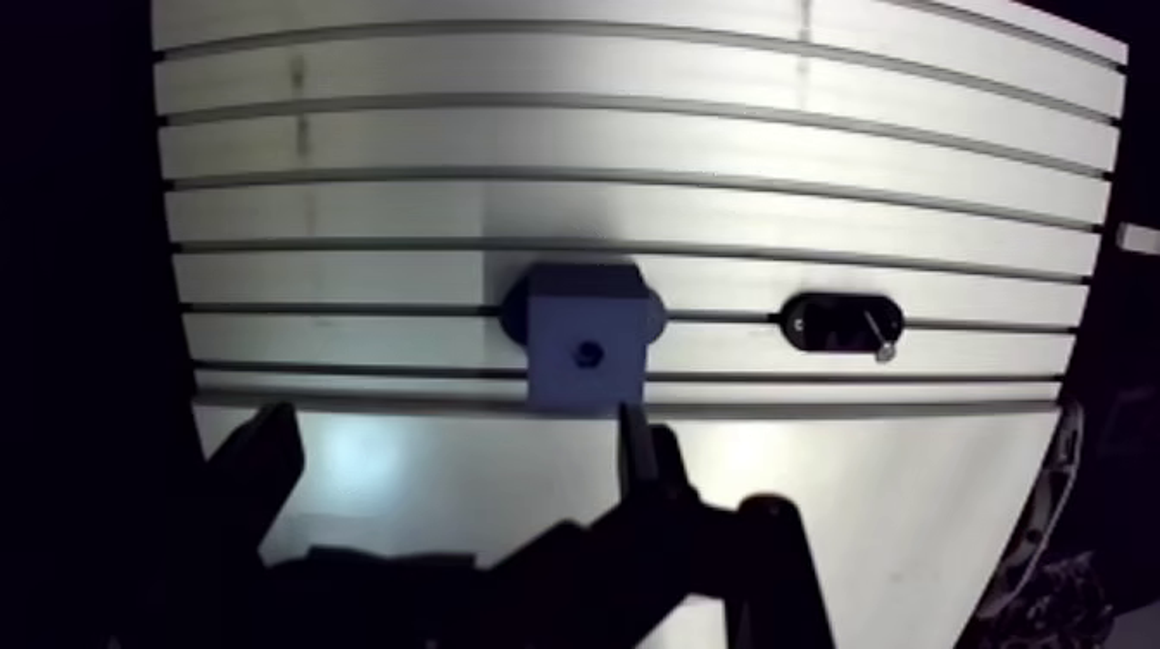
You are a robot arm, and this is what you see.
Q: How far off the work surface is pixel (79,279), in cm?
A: It's 9.1 cm up.
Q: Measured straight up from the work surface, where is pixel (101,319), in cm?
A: Its height is 7.6 cm.
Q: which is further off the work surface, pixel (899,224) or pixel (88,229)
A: Pixel (88,229) is higher.
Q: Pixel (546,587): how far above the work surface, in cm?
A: It's 37.3 cm up.
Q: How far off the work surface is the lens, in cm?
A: It's 44.6 cm up.
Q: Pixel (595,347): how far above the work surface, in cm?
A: Its height is 5.7 cm.
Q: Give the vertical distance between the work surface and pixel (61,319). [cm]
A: Its height is 11.6 cm.
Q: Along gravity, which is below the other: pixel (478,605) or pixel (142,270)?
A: Pixel (142,270) is lower.
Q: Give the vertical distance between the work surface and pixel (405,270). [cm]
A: It's 0.0 cm up.
